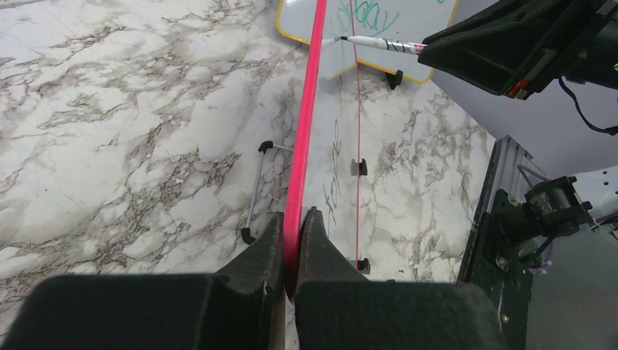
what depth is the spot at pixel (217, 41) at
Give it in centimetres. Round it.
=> 51 cm
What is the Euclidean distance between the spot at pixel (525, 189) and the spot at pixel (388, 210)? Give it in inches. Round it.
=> 17 in
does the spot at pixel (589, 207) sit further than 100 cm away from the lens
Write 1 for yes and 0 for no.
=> 0
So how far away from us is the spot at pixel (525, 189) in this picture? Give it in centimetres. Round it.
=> 72 cm
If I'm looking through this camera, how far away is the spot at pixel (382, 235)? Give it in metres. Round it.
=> 0.48 m
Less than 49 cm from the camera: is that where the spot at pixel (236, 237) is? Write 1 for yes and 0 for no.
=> 1
